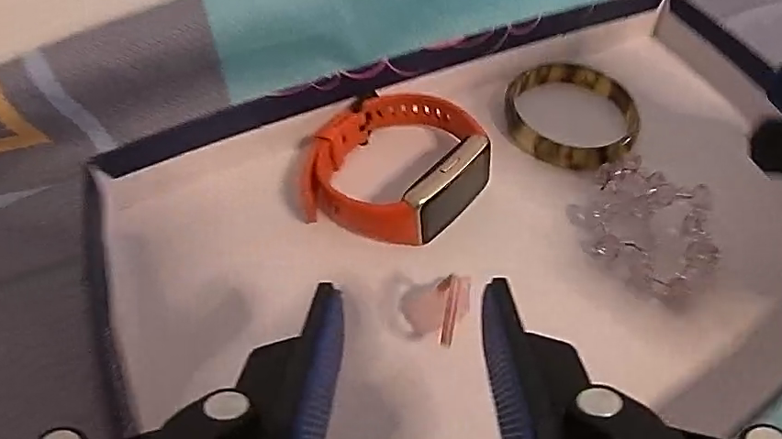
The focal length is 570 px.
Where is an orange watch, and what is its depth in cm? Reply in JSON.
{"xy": [452, 182], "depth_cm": 19.4}
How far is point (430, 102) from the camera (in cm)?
23.1
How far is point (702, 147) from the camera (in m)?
0.23
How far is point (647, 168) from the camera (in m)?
0.23
